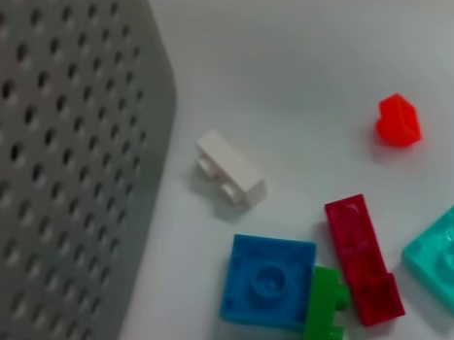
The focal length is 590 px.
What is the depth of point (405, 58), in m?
0.26
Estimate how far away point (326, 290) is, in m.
0.21
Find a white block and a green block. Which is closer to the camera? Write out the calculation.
White block: pixel (221, 162), depth ≈ 23.1 cm
Green block: pixel (329, 295), depth ≈ 20.9 cm
Comparison: 20.9 < 23.1
Answer: green block
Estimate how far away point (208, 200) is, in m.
0.24
